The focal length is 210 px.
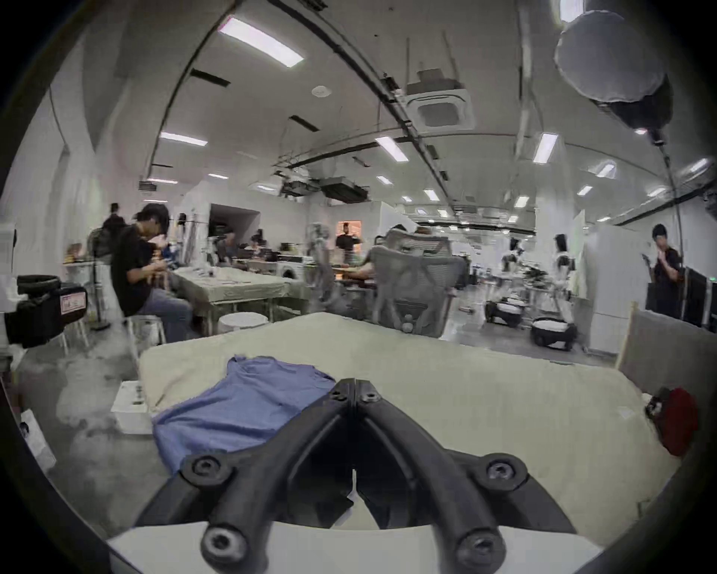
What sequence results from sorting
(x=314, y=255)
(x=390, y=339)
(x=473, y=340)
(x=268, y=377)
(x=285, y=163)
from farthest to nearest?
(x=285, y=163), (x=473, y=340), (x=314, y=255), (x=390, y=339), (x=268, y=377)

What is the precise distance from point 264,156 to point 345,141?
2.98 meters

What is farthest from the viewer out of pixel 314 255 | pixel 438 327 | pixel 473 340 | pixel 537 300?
pixel 537 300

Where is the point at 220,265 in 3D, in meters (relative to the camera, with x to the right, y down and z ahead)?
(-2.574, -0.413, 3.418)

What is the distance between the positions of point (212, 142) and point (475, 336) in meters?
8.13

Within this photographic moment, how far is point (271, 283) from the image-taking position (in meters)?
2.00

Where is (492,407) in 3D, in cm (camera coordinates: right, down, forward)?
(40.3, 36.4, 49.3)

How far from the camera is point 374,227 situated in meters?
6.89

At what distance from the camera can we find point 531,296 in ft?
9.92

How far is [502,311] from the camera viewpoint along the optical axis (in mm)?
3055

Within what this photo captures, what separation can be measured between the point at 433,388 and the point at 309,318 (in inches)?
34.91

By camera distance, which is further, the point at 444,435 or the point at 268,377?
the point at 268,377

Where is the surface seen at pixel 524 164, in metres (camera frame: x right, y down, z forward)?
(5.078, -3.754, 4.465)

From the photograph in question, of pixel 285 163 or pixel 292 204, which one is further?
pixel 292 204

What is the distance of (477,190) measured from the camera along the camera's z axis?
264.31 inches

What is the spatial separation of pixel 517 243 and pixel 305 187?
21.989 feet

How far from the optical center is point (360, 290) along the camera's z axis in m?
1.65

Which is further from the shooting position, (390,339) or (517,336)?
(517,336)

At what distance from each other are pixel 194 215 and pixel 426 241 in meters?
6.51

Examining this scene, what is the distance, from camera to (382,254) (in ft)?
3.61

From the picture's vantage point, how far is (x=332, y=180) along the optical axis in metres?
6.37

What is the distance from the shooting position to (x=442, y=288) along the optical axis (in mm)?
1108

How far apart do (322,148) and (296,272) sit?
215.78 inches
